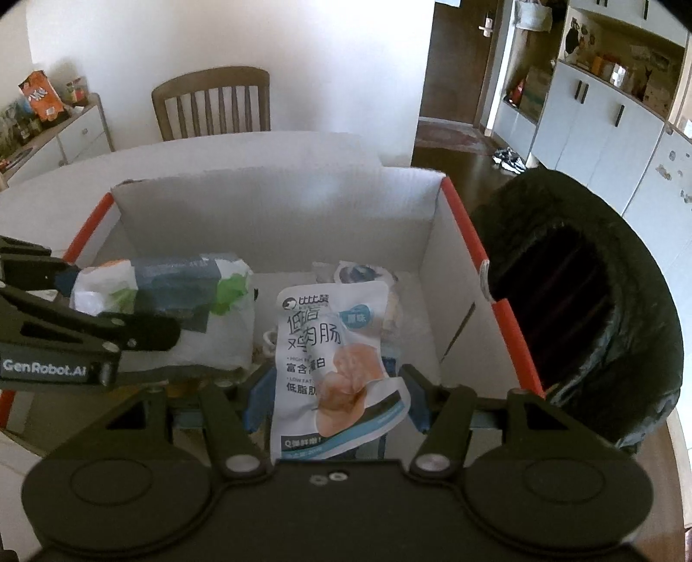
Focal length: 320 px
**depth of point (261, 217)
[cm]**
24.5 centimetres.

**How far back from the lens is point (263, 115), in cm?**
98.2 centimetres.

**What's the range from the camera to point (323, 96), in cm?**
101.7 centimetres.

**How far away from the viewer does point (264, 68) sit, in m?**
0.908 metres.

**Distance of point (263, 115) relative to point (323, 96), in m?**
0.233 metres.

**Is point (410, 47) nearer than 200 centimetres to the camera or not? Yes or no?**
Yes.

